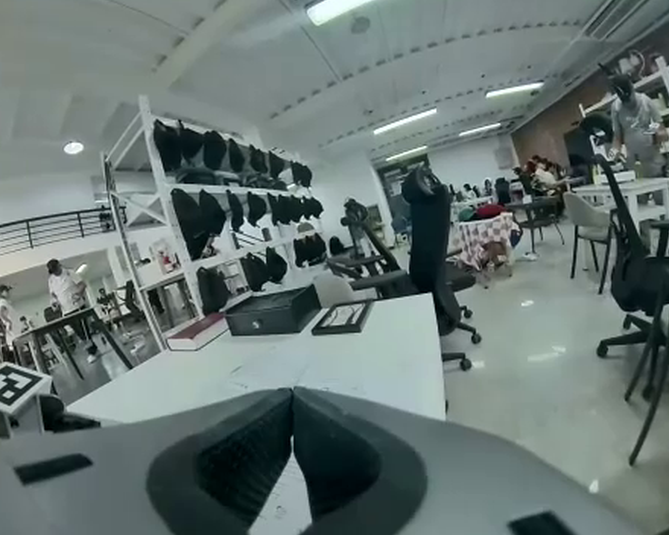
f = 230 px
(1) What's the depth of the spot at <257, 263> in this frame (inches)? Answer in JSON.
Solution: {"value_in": 51.7}
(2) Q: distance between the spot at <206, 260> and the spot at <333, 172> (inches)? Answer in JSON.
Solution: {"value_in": 160.8}
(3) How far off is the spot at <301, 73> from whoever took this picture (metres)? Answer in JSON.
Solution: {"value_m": 2.239}
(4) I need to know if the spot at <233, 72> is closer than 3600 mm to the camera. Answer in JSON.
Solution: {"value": true}
